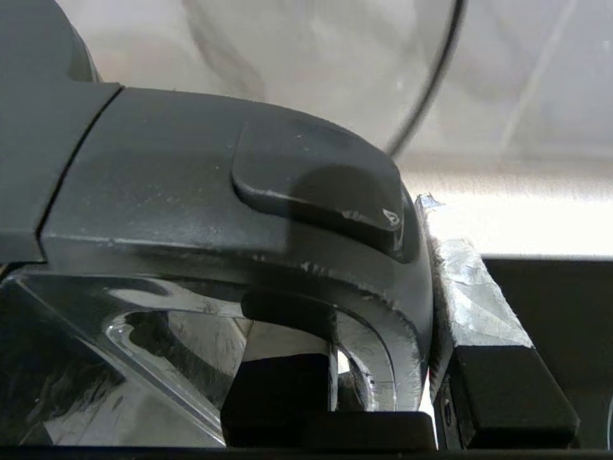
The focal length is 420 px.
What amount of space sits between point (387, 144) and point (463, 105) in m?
0.067

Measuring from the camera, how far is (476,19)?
25.8 centimetres

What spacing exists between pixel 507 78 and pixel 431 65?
59 mm

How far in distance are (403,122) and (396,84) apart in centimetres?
3.6

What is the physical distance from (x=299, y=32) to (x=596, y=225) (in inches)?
12.94

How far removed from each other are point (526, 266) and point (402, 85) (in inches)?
7.59

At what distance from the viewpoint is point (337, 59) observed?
0.286 metres

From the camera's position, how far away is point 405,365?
0.284ft

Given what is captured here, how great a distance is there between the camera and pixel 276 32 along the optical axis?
273 millimetres

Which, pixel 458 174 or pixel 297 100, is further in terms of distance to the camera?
pixel 458 174

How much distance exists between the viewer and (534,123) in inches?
12.57

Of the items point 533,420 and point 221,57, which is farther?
point 221,57

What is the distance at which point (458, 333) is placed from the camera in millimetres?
78

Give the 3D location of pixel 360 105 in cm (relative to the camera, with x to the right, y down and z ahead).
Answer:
(4.2, -9.5, 31.5)

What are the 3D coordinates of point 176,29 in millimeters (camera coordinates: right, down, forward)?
(-83, -129, 275)

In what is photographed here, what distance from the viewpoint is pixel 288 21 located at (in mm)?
266

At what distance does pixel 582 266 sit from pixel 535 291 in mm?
56

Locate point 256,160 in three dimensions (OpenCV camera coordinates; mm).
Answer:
(-8, -11, 68)

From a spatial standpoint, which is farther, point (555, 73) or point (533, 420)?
point (555, 73)

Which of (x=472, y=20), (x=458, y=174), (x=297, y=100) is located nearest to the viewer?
(x=472, y=20)

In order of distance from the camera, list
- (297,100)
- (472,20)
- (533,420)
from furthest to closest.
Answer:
(297,100) → (472,20) → (533,420)

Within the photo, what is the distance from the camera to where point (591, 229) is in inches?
14.85

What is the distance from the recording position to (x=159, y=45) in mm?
283
